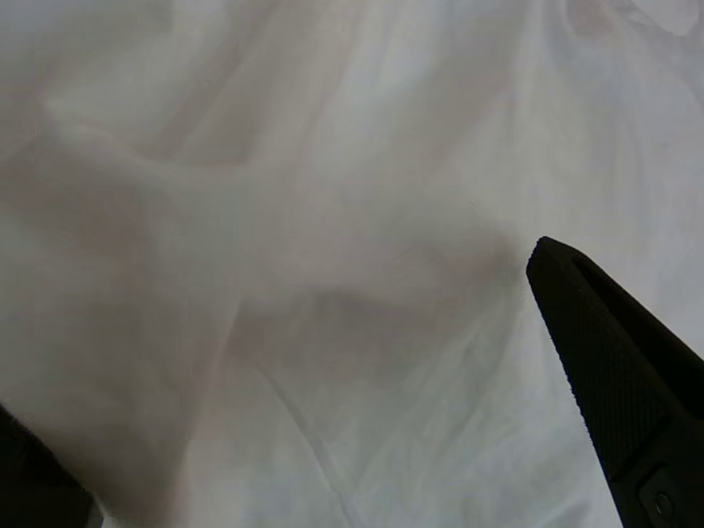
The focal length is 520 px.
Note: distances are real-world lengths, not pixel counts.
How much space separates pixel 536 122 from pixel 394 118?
54mm

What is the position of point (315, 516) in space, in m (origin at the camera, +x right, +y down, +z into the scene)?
(-0.009, 0.061, 0.124)

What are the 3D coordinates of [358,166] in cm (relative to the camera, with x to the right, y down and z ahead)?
(0.1, -2.5, 13.4)

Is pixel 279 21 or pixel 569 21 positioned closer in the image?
pixel 279 21

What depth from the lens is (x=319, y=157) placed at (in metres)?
0.125

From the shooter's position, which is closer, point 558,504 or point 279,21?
point 279,21

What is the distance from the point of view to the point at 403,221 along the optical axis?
13.7 centimetres

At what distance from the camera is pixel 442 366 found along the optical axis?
0.142 m

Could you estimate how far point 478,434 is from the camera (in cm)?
14.9

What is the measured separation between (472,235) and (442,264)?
0.012 meters

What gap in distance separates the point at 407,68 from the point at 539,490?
128mm

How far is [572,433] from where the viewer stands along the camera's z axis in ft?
0.517

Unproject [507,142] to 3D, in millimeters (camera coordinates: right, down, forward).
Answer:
(46, -36, 162)

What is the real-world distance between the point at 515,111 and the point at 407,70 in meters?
0.038

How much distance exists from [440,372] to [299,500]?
4.9 centimetres

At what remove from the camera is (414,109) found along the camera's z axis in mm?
151

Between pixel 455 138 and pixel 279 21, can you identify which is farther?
pixel 455 138

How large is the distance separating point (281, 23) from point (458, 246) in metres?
0.071

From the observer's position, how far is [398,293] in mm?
133

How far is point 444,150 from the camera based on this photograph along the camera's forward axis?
15.1 centimetres

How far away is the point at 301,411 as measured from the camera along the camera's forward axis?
0.403 feet
